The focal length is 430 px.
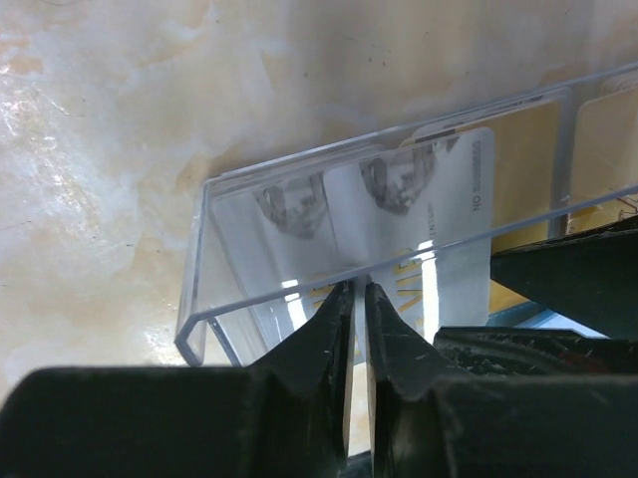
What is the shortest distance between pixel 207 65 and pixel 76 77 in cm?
3.2

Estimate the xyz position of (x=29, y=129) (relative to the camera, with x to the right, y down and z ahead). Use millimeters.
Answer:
(-74, -28, 116)

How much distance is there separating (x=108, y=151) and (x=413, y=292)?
0.10 m

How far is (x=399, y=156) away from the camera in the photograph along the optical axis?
125 mm

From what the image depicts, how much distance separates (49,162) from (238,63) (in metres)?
0.06

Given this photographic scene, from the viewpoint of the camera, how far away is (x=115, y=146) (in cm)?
12.2

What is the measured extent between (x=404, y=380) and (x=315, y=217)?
0.07 meters

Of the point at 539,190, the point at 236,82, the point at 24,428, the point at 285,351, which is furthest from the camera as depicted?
the point at 539,190

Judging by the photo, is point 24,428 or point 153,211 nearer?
point 24,428

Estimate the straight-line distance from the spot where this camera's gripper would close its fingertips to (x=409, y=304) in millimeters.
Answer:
20

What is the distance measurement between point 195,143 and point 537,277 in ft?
0.39

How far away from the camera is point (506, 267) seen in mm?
148

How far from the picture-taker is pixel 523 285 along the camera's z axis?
0.15 meters

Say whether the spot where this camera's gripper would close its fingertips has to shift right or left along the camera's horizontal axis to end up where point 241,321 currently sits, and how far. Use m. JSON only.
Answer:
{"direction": "left", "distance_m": 0.038}

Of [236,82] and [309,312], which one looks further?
[309,312]

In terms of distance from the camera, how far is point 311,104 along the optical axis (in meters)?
0.12

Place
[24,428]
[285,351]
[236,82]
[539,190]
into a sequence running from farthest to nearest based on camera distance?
[539,190]
[236,82]
[285,351]
[24,428]

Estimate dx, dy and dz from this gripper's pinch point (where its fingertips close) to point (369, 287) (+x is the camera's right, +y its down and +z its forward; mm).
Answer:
(3, -4, -14)

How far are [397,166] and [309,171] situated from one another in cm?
2.6

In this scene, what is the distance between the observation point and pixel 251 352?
0.480 ft

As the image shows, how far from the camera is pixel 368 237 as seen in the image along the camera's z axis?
13.5 centimetres

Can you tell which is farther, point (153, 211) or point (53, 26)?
point (153, 211)

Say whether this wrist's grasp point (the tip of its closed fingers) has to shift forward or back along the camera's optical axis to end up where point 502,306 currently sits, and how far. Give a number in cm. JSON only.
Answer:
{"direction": "forward", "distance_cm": 2.1}

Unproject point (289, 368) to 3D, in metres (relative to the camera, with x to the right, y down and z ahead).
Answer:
(-0.005, 0.023, 0.077)

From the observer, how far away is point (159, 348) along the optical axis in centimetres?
16.3

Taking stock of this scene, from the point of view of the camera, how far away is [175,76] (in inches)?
4.53

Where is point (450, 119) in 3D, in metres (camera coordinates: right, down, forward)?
(0.041, -0.037, 0.131)
